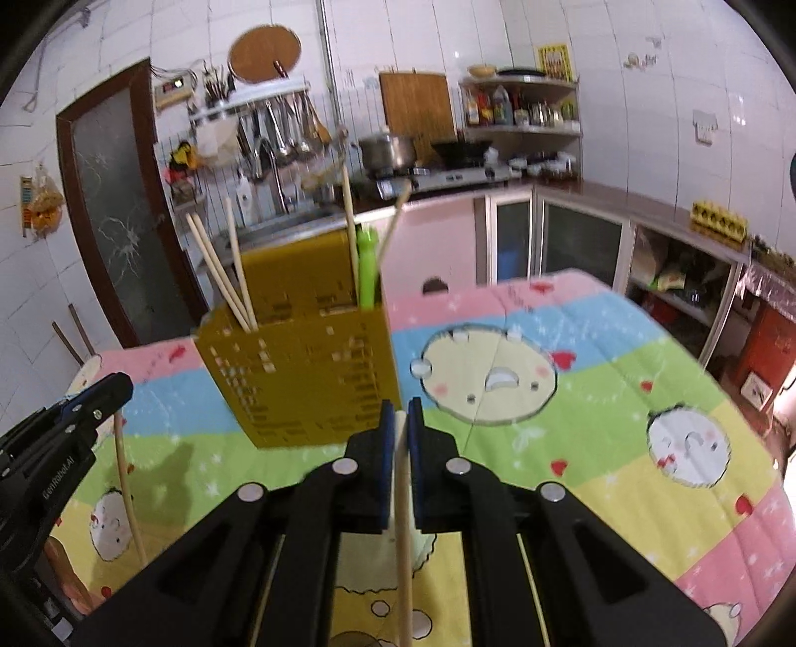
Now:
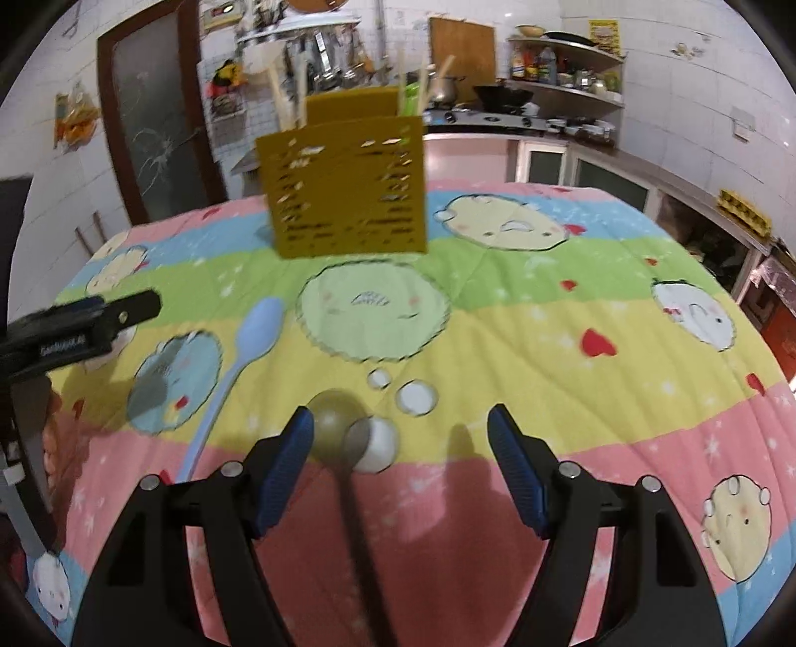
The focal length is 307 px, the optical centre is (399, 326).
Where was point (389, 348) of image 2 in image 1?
[385, 579]
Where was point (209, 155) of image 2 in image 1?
[176, 243]
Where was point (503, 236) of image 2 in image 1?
[487, 401]
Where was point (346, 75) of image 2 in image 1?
[302, 147]
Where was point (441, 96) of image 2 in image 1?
[399, 161]
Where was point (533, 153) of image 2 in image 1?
[499, 207]
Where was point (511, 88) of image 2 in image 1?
[470, 140]
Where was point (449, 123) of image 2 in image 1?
[411, 191]
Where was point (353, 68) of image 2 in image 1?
[308, 139]
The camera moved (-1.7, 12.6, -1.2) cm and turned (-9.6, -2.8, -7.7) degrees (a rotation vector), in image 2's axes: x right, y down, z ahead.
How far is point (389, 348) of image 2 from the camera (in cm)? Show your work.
Match in image 1: (385, 579)
Lens distortion: too large to triangulate
Estimated depth ≈ 19.3 cm
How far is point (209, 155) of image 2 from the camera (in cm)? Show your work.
Match in image 1: (176, 243)
Lens distortion: too large to triangulate
Estimated depth ≈ 118.5 cm
